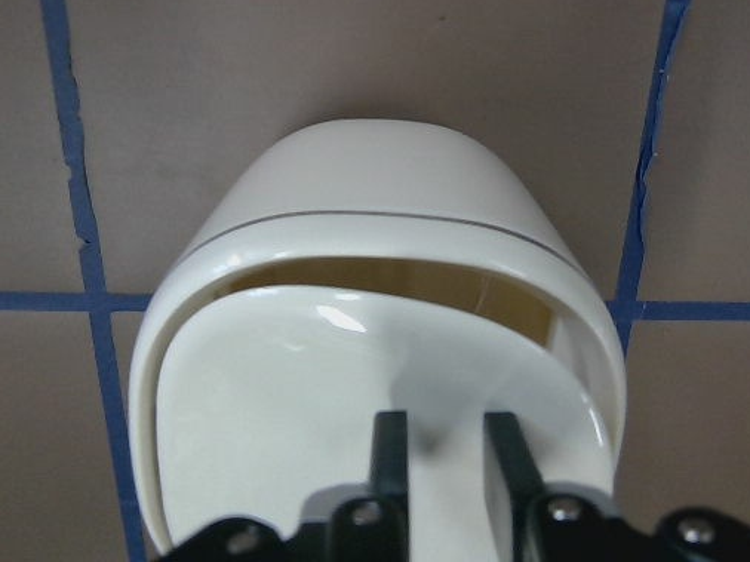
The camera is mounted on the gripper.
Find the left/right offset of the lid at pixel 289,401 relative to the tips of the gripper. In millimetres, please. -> 37 millimetres to the left.
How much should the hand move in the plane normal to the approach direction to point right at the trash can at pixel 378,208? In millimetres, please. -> 16 millimetres to the left, then 57 millimetres up.
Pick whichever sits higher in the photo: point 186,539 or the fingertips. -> The fingertips.
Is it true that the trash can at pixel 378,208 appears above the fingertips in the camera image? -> Yes.
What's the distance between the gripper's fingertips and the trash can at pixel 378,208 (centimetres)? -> 6.1 centimetres.
